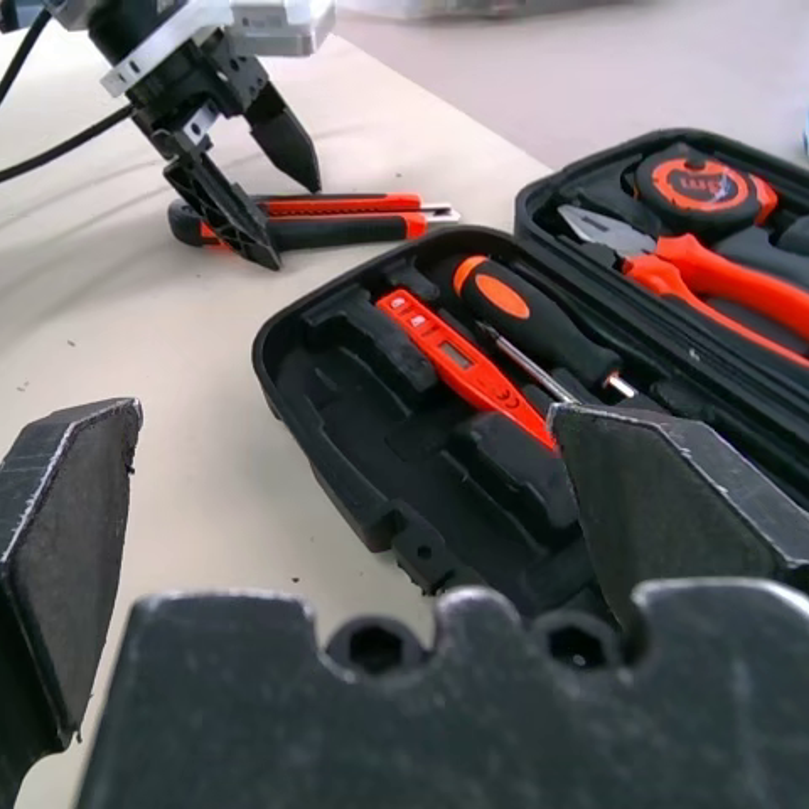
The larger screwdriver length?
3.7 inches
